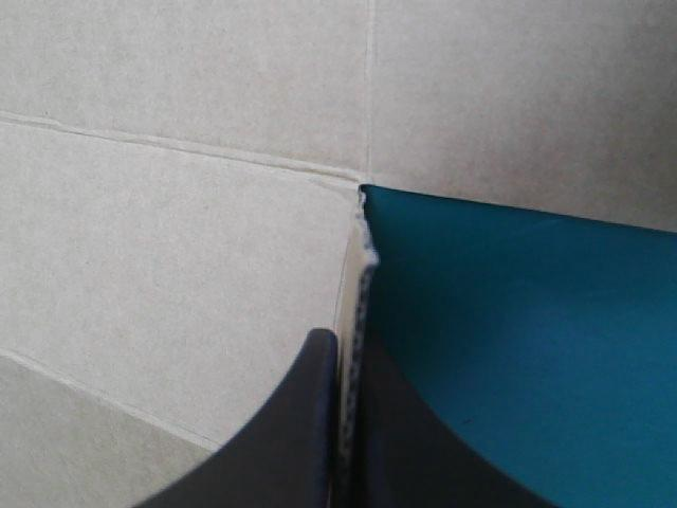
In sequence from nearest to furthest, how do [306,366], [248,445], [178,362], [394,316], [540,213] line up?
1. [248,445]
2. [306,366]
3. [540,213]
4. [394,316]
5. [178,362]

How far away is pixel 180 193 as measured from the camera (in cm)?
19.2

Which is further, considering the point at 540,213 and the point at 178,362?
the point at 178,362

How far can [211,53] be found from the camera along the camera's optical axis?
0.169m

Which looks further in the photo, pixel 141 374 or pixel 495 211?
pixel 141 374

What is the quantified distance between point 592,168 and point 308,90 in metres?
0.081

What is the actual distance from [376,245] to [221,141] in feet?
0.210

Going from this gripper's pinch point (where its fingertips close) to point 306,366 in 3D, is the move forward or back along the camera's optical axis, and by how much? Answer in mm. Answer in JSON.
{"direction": "back", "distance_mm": 24}

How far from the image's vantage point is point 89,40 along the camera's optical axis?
0.194m

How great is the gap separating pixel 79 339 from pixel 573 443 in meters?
0.211

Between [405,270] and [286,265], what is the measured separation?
0.043 m

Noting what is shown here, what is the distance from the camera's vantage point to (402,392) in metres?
0.090

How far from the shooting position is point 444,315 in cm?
15.8

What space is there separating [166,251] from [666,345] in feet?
0.546

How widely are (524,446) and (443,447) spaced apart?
0.099 meters

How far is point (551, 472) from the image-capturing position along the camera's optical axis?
0.512ft

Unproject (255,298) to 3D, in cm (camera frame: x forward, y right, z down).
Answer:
(18.9, -3.0, 2.5)

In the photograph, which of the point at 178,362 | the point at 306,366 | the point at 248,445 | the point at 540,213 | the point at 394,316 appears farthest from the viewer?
the point at 178,362

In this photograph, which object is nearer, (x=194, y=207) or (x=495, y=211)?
(x=495, y=211)

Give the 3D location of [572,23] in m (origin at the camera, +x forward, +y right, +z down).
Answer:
(0.121, 0.054, -0.047)

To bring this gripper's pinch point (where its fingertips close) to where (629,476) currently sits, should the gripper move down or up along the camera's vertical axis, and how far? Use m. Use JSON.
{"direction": "down", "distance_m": 0.036}

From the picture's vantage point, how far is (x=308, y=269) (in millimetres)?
175

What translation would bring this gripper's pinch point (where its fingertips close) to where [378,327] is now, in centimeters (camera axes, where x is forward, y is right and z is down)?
(4.8, 1.2, 0.0)

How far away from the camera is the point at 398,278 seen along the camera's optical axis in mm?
162

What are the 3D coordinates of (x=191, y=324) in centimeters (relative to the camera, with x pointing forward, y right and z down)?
(20.8, -5.8, 3.8)

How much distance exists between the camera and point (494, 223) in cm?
14.3

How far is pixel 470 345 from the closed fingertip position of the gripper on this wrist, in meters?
0.052
